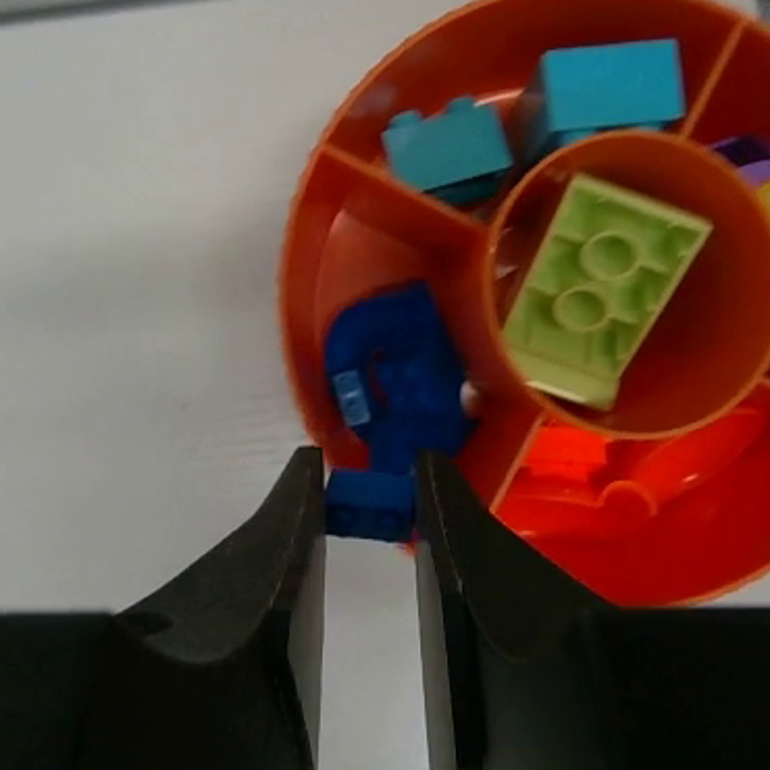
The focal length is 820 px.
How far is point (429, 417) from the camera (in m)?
0.227
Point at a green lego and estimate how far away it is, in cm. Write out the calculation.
Pixel: (614, 252)
Endpoints: (533, 260), (654, 320)
Size in pixels = √((654 - 533)² + (320 - 260)²) = 135 px
Actual size ≈ 3.2 cm
Distance from the camera = focal length × actual size / size in pixels = 820 × 3.2 / 135 = 19.4 cm
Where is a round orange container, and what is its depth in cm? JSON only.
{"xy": [365, 236], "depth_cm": 25.2}
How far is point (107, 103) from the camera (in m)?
0.280
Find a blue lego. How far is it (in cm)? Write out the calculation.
Pixel: (452, 155)
Endpoints: (436, 116), (465, 205)
Size in pixels = √((465 - 436)² + (205 - 116)²) = 94 px
Actual size ≈ 2.6 cm
Distance from the camera = focal length × actual size / size in pixels = 820 × 2.6 / 94 = 22.7 cm
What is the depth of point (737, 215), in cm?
17.1
